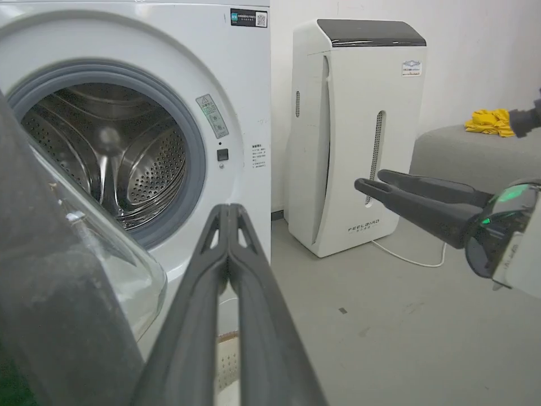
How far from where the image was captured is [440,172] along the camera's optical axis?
1.217 metres

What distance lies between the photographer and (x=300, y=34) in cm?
78.2

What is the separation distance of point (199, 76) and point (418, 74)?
73.0 centimetres

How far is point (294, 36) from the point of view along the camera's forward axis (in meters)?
0.816

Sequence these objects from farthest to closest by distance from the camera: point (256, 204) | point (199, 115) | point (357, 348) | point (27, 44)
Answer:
point (357, 348) > point (256, 204) > point (199, 115) > point (27, 44)

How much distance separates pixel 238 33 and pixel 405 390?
2.530 feet

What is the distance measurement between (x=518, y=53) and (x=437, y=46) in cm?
63.2

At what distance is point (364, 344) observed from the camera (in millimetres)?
712

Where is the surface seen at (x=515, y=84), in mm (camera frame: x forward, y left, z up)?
(1567, -1326, 642)

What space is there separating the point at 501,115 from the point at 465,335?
91.2 cm

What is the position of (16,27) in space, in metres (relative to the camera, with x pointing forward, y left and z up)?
(0.301, 0.331, 0.231)

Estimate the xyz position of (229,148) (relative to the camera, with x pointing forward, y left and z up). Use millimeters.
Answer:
(517, 79, 104)

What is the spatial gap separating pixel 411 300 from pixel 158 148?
809 millimetres

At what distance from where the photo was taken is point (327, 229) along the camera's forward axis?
38.53 inches

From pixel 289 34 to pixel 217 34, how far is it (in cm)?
64.9

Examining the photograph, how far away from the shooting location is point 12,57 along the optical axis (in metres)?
0.310

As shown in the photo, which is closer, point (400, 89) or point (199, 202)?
point (199, 202)

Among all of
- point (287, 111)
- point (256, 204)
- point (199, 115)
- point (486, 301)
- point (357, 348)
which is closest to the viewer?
point (199, 115)

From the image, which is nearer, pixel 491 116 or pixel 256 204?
pixel 256 204

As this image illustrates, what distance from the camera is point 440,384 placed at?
62.4 cm

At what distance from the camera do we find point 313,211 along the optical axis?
0.947 metres

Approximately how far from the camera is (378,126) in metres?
0.885
